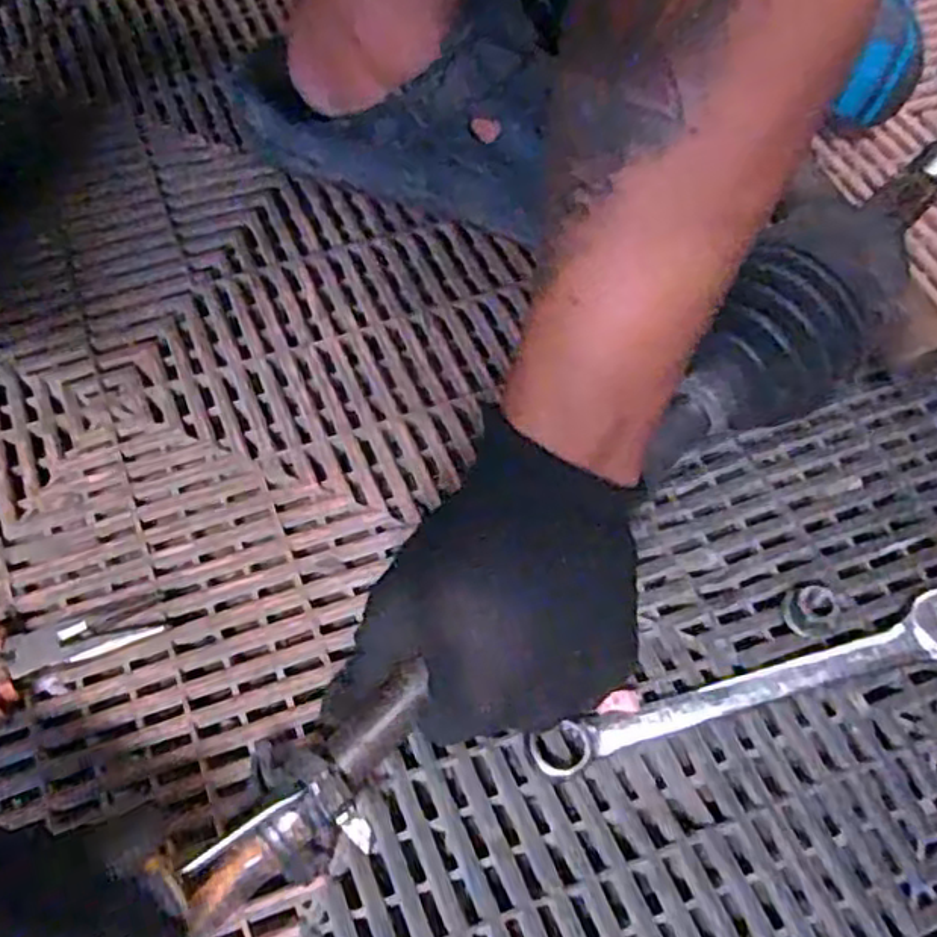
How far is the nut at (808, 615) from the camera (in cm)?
38.4
